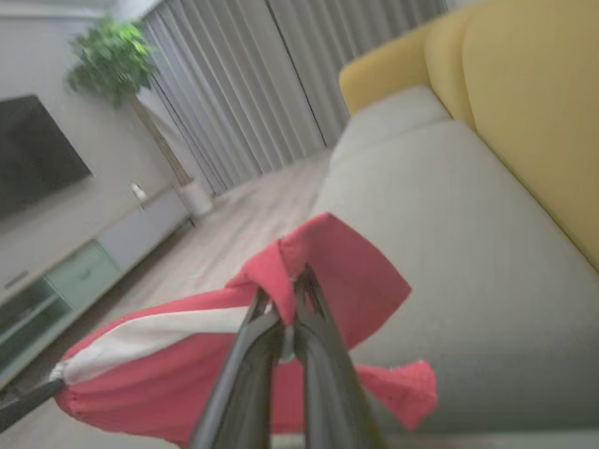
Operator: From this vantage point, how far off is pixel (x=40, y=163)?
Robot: approx. 7.4 feet
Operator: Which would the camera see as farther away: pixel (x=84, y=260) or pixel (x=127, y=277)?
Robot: pixel (x=127, y=277)
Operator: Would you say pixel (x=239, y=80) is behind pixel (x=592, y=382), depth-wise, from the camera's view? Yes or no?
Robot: yes
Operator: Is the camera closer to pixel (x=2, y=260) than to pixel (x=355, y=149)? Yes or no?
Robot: no
